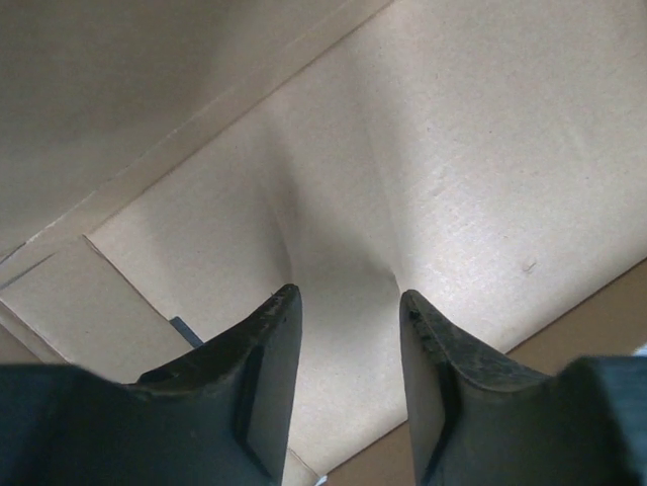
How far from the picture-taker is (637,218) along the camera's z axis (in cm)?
15.6

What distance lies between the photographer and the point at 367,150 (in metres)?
0.14

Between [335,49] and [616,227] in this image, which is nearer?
[335,49]

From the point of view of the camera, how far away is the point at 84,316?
0.528ft

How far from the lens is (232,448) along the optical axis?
0.07 metres

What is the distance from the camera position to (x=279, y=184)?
0.15 meters

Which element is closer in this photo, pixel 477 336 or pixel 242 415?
pixel 242 415

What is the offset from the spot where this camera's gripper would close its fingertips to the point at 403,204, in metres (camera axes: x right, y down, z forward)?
(0.019, -0.032, 0.002)

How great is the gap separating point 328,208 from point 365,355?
0.06m

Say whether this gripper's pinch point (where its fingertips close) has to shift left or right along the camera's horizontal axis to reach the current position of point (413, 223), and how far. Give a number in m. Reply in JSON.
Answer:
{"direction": "right", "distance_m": 0.024}

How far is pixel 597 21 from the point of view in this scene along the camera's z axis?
0.13m

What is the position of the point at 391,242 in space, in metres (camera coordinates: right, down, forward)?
(0.025, 0.000, 0.156)

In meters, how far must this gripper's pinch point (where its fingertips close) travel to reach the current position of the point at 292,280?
0.02

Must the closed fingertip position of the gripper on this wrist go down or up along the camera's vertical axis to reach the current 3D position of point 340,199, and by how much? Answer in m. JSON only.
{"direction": "up", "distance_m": 0.034}

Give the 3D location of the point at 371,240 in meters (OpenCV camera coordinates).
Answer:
(0.017, -0.001, 0.155)

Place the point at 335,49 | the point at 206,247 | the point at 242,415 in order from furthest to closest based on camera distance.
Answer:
the point at 206,247
the point at 335,49
the point at 242,415

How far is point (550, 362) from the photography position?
15.9 centimetres

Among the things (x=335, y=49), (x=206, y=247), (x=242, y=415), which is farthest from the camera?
(x=206, y=247)

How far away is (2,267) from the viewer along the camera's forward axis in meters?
0.15

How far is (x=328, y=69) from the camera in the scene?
0.14m

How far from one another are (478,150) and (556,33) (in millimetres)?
43

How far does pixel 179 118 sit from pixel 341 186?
55mm

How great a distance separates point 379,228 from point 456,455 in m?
0.10

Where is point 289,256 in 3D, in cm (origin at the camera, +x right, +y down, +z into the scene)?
(-1.2, 0.5, 15.6)

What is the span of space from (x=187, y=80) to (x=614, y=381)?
0.14 m

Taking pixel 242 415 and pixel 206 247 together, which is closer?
pixel 242 415
